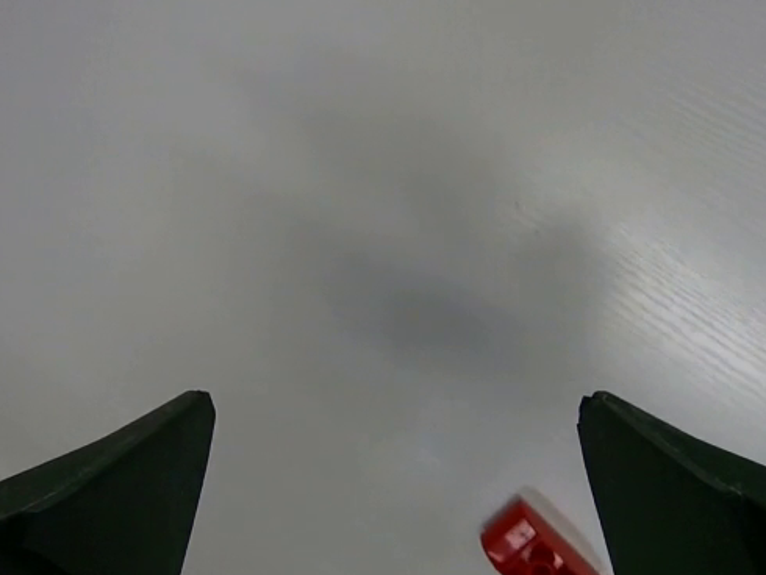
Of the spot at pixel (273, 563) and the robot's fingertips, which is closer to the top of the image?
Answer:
the robot's fingertips
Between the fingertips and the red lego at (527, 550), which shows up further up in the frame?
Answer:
the fingertips
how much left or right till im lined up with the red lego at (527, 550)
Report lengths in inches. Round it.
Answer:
right 3
